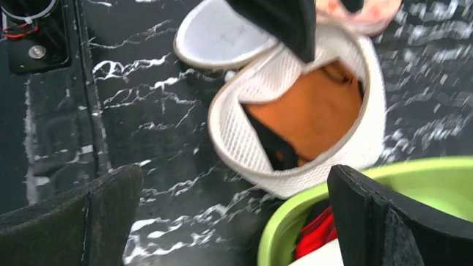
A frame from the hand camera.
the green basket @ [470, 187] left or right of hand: right
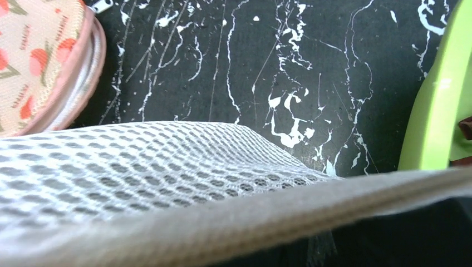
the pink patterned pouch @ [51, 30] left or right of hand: left
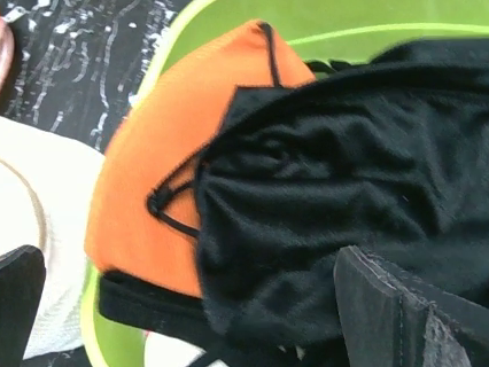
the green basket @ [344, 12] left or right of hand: right
